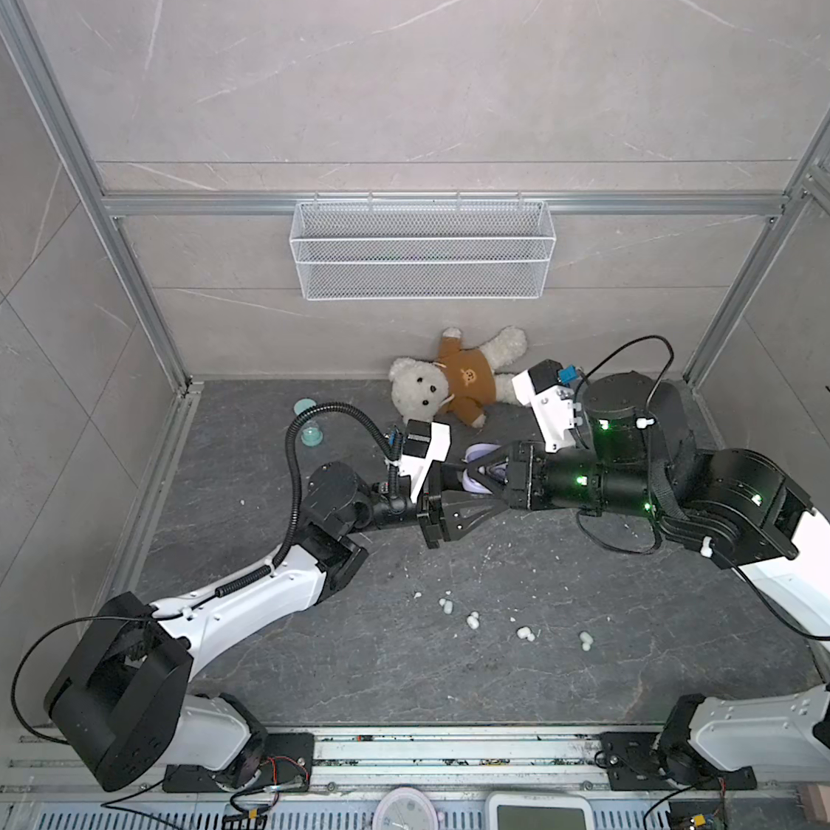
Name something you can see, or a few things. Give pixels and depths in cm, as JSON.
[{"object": "pink block", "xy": [824, 803], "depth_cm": 70.1}, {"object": "white teddy bear brown shirt", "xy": [421, 390], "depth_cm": 108.9}, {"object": "white wire mesh basket", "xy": [332, 246], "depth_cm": 91.9}, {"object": "white digital scale", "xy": [543, 815], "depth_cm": 68.1}]
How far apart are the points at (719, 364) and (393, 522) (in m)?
0.950
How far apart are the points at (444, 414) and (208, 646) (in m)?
0.751
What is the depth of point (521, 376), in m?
0.548
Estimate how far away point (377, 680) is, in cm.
82.3
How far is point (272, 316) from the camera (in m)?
1.133
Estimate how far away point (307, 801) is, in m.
0.724
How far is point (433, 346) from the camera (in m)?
1.193
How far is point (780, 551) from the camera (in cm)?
38.0
